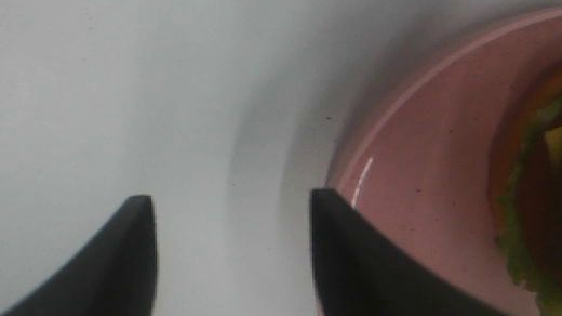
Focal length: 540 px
**How far must the end effector move forward until its tips are level with the burger at <533, 163> (centimeters)? Number only.**
8.9

**left or right of the gripper, the burger at <533, 163>?**
right

**How far does the pink plate at <398, 104> sit to either side of the jaws (centimeters)?**
right 7.3

**Along the direction of approach, how far does the pink plate at <398, 104> lie ahead of the tips (centimeters)? Number only.**
10.4

